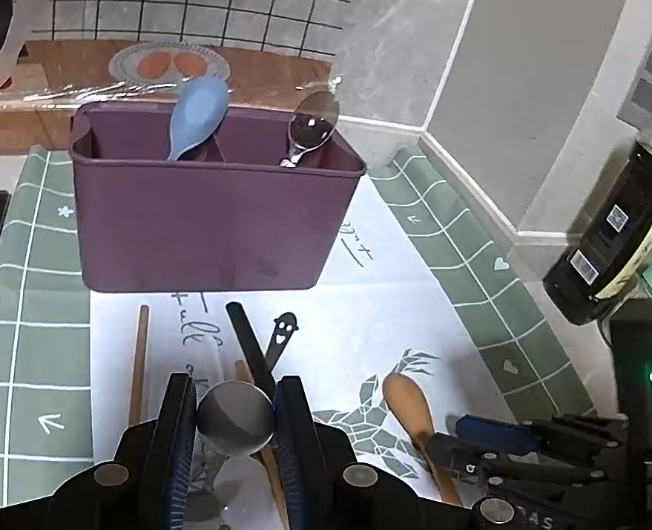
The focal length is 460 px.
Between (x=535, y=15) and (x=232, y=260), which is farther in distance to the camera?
(x=535, y=15)

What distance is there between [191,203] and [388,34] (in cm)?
32.3

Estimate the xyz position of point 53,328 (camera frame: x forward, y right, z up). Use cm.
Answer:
(25.5, -17.4, -4.2)

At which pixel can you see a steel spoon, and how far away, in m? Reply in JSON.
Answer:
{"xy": [236, 421], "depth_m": 0.111}

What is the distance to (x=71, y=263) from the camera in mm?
298

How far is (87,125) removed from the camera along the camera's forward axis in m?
0.255

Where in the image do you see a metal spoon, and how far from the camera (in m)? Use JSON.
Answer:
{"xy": [308, 128], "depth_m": 0.333}

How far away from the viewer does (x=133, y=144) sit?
0.300 m

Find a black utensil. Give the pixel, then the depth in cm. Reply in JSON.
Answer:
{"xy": [251, 346], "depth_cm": 30.1}

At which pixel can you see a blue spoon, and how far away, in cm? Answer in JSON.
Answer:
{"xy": [197, 116], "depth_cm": 29.4}

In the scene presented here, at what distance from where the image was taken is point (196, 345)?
0.945ft

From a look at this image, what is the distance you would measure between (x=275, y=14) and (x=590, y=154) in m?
0.339

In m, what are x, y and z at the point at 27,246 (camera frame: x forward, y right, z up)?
(0.287, -0.220, 0.014)

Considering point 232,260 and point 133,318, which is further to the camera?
point 232,260

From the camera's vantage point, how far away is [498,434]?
0.261 metres

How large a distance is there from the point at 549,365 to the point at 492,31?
343mm

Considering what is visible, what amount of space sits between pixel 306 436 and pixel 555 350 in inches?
14.18

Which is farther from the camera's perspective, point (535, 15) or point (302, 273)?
point (535, 15)

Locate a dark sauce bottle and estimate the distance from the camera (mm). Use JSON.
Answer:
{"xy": [623, 227], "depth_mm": 387}

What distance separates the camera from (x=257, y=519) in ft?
0.712

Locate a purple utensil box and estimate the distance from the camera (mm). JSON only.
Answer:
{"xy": [216, 205], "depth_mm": 273}

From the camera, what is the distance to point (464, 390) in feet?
1.104

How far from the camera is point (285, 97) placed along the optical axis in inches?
18.16
